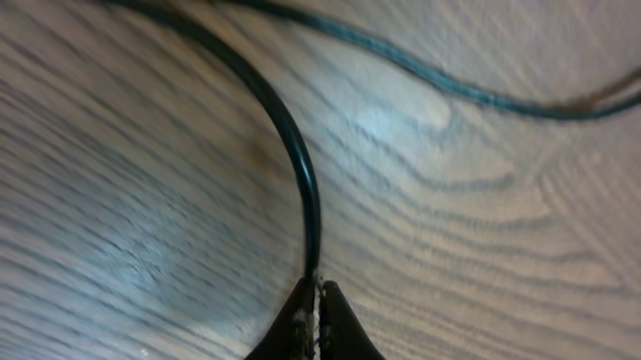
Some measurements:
Estimate the true distance between point 527,212 and point 488,169. Write numbers in words. Three centimetres
Estimate the true distance between point 536,209 and point 202,311. Write numbers in words. Fourteen centimetres
Estimate the true distance between point 84,69 and point 312,198. Write numbers in words. Eight centimetres
For this photo, is point 84,69 or point 527,212 closer to the camera? Point 84,69
